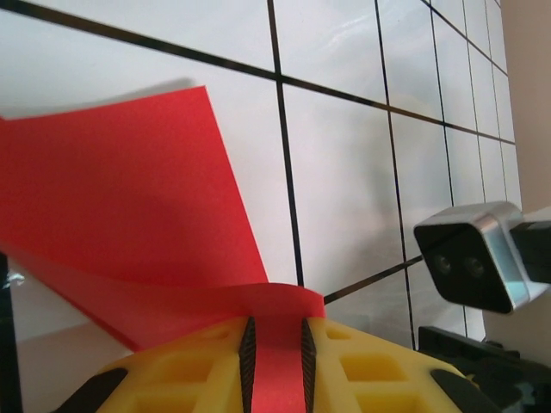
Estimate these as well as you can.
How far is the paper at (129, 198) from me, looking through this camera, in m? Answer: 0.098m.
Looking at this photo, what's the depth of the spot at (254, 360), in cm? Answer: 9.8cm.
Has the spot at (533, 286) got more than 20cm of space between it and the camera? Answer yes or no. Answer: No.
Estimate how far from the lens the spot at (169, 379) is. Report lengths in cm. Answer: 7.1cm.
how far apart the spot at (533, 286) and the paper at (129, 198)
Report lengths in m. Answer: 0.150m.
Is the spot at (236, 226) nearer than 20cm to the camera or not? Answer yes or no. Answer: Yes.
